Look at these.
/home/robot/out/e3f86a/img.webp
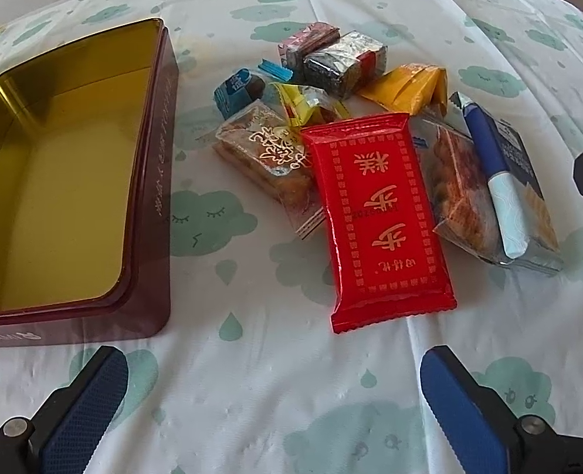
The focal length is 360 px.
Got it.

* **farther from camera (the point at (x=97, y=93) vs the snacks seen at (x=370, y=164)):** the point at (x=97, y=93)
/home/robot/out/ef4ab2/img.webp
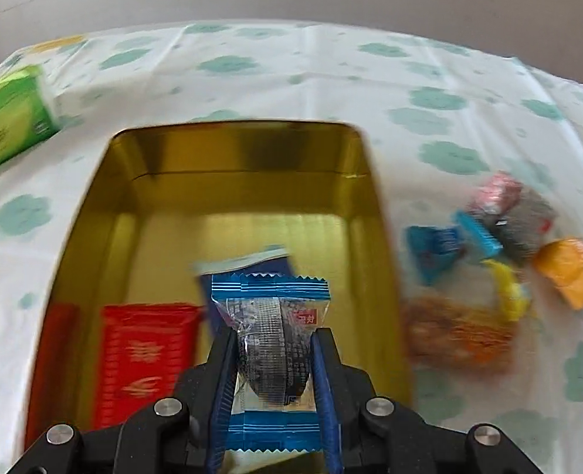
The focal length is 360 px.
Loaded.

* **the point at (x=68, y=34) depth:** 101.5 cm
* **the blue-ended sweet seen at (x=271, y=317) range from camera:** 11.6 cm
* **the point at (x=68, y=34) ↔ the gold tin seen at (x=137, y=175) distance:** 126.9 cm
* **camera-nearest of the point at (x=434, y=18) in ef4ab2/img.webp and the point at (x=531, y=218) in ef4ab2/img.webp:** the point at (x=531, y=218) in ef4ab2/img.webp
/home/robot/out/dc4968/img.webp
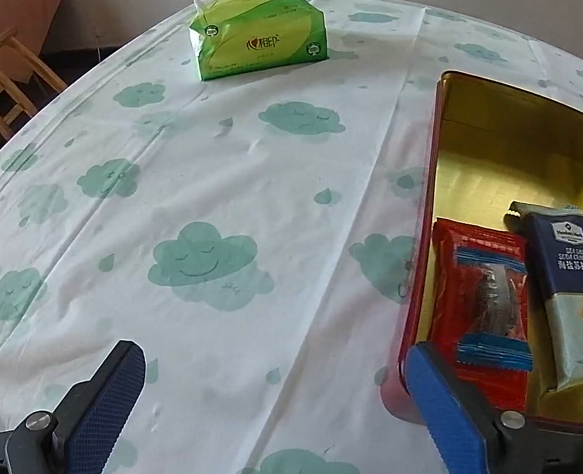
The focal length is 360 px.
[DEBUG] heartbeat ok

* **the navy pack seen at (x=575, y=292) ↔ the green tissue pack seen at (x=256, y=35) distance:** 33.5 cm
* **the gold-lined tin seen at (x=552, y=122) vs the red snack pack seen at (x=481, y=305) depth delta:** 7.9 cm
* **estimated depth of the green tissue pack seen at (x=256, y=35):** 31.1 cm
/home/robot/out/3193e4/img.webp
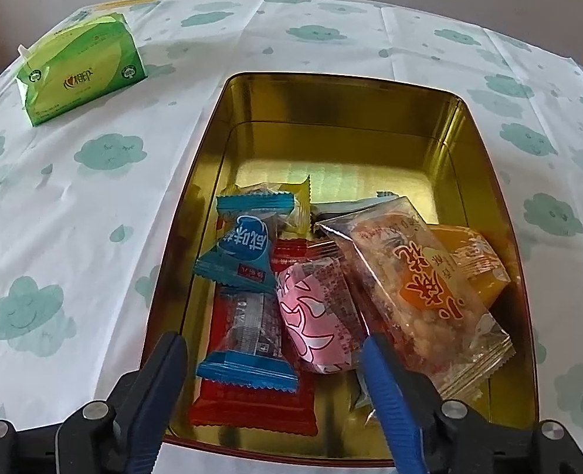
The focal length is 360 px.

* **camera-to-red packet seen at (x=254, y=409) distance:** 15.8 cm
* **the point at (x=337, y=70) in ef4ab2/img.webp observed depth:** 37.5 cm
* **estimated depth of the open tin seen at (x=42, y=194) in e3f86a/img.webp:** 21.4 cm
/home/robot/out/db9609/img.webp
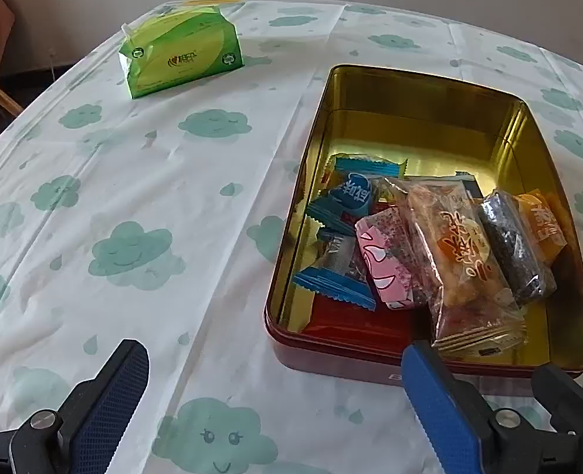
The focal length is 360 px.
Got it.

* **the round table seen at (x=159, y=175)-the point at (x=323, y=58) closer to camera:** the round table seen at (x=159, y=175)
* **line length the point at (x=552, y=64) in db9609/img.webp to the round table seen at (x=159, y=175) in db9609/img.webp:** 56.8 cm
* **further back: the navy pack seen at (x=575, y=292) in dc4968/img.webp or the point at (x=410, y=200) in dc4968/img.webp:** the point at (x=410, y=200) in dc4968/img.webp
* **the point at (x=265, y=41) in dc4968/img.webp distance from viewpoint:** 31.4 cm
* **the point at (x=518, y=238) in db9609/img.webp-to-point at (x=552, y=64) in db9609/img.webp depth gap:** 24.0 cm
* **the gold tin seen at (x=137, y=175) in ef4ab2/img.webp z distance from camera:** 25.4 cm
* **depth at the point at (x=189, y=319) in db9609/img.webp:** 21.0 cm
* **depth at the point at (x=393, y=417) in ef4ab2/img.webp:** 7.2 cm
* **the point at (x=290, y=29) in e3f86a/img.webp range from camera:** 30.1 cm
